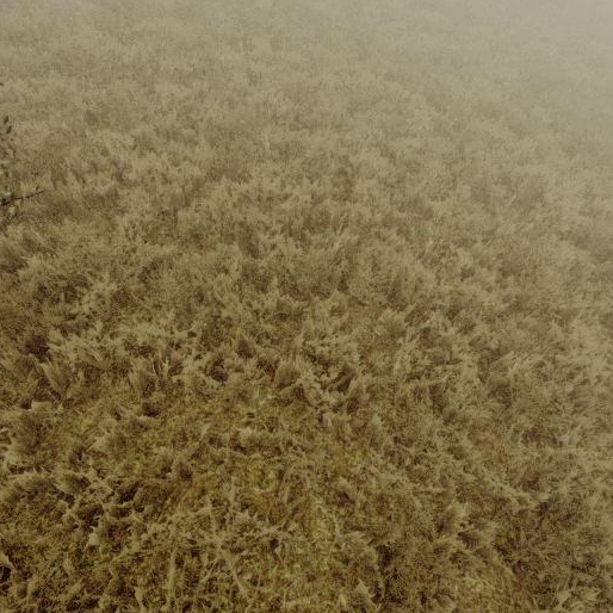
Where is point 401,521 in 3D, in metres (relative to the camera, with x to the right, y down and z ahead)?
(0.72, 1.63, 2.85)

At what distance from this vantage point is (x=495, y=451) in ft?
11.8

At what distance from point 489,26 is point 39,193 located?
12025 millimetres

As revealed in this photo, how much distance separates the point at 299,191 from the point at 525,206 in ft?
13.0

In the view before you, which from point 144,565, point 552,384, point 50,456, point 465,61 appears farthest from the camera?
point 465,61

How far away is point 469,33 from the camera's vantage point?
9.99 meters

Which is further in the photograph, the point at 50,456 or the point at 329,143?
the point at 329,143

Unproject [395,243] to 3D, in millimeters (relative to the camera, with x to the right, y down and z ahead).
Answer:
(1134, -791, 4817)

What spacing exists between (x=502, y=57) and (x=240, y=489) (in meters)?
10.8

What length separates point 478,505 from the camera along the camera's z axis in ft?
10.8

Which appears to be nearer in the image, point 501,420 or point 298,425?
point 298,425

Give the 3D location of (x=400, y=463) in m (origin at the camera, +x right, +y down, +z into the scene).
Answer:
(0.86, 1.43, 3.42)

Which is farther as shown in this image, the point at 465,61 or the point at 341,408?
the point at 465,61

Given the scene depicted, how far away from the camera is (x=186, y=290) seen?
14.0 feet

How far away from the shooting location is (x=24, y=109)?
5.65m

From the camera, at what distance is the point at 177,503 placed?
119 inches

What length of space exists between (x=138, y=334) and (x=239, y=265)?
140 cm

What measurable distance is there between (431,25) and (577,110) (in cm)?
462

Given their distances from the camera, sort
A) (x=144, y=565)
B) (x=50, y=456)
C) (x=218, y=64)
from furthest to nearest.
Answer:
(x=218, y=64) > (x=50, y=456) > (x=144, y=565)

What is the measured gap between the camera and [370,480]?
3055 mm

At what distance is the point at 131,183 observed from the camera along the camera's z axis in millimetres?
4871

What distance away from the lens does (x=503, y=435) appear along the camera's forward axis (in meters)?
3.71

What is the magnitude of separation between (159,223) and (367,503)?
12.1ft
